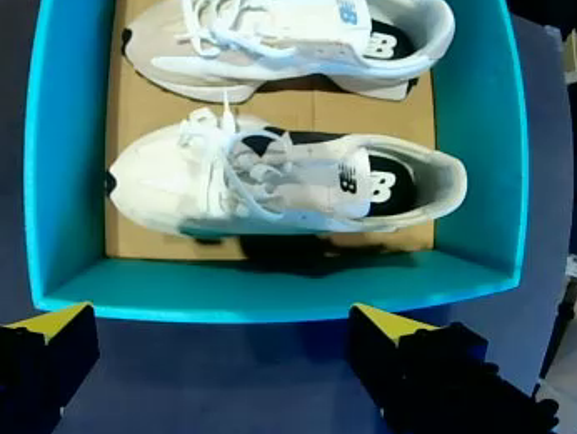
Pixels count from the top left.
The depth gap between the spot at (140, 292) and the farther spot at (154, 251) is 10 cm.
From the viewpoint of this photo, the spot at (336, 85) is 34 cm away.
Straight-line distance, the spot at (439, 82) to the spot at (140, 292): 36 cm.
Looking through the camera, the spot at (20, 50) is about 27 cm away.
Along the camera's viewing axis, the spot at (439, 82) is 35 cm out.
